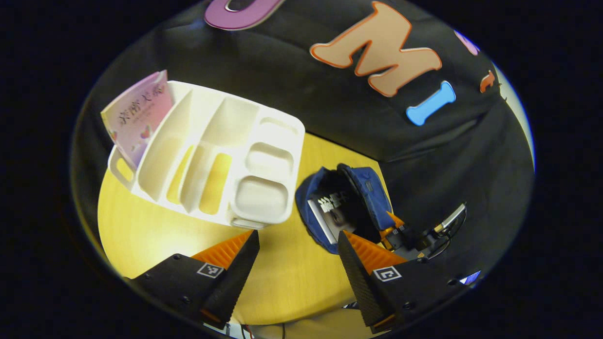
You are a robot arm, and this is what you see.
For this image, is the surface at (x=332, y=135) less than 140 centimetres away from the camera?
Yep
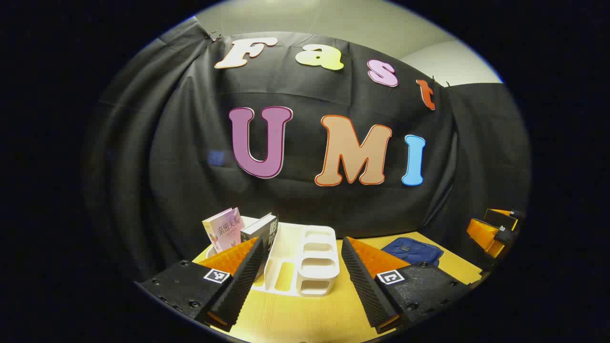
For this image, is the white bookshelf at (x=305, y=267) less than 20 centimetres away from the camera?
Nope
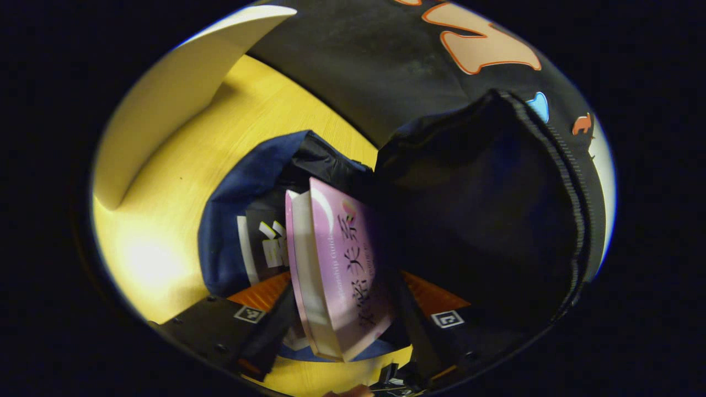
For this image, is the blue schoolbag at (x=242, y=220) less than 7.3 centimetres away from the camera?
Nope
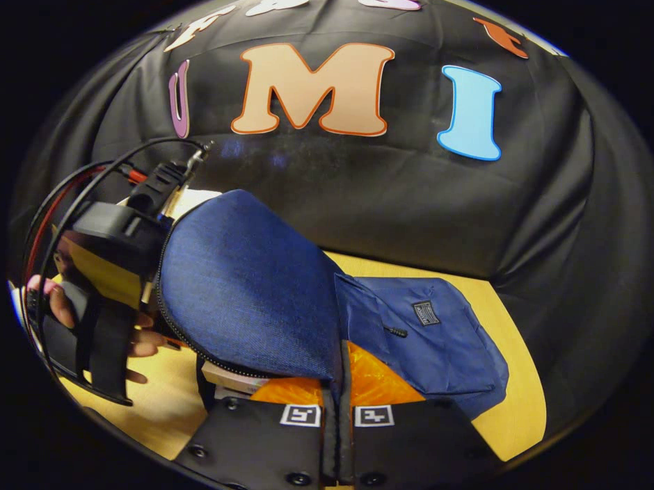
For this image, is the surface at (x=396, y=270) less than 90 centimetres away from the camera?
Yep
